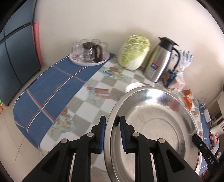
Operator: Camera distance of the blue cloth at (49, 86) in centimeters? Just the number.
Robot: 31.9
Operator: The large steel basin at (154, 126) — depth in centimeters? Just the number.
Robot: 14.9
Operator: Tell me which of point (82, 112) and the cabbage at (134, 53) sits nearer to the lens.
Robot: point (82, 112)
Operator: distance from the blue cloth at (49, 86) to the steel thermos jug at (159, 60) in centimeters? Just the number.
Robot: 56.5
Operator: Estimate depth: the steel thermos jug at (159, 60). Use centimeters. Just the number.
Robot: 37.5
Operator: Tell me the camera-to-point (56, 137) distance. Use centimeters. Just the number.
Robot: 20.8
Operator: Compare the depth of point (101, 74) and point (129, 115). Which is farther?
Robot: point (101, 74)
